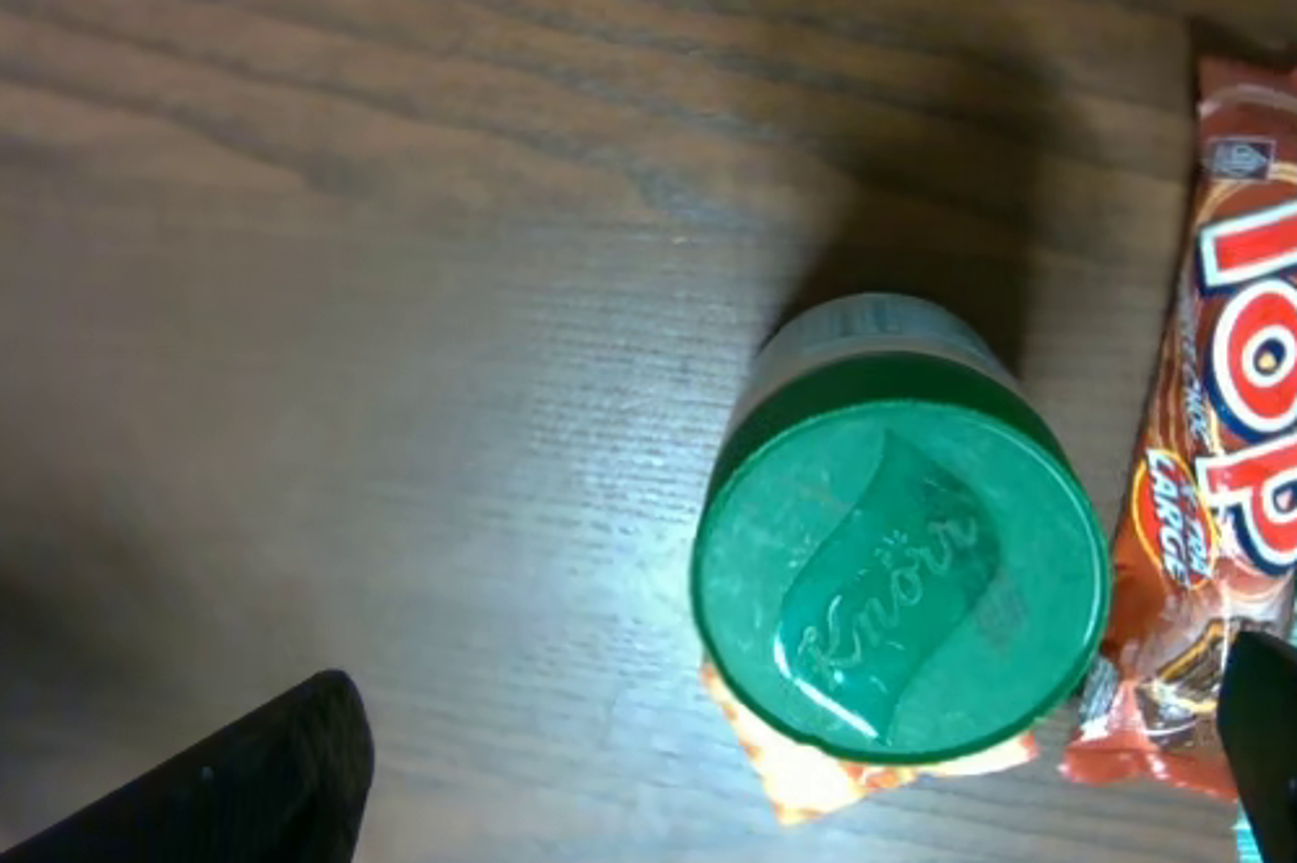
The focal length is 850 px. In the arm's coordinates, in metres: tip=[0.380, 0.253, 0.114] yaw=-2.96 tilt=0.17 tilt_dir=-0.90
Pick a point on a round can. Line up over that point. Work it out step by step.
Round can: pixel (903, 554)
Spot straight below the gripper: (791, 582)
Error right in the picture ≈ 0.016 m
Error up in the picture ≈ 0.005 m
Picture right, in the arm's axes = (cos(yaw), sin(yaw)) = (cos(-2.96), sin(-2.96)) = (-0.984, -0.181)
Picture up, in the arm's axes = (-sin(yaw), cos(yaw)) = (0.181, -0.984)
Move = error right × picture right + error up × picture up = 0.016 × (-0.984, -0.181) + 0.005 × (0.181, -0.984) = (-0.015, -0.008) m
Goal = tip + move = (0.380, 0.253) + (-0.015, -0.008) = (0.365, 0.245) m
Length of the move = √((-0.015)² + (-0.008)²) = 0.017 m
Lined up to begin with (within 0.02 m)? 0.017 < 0.02, so yes
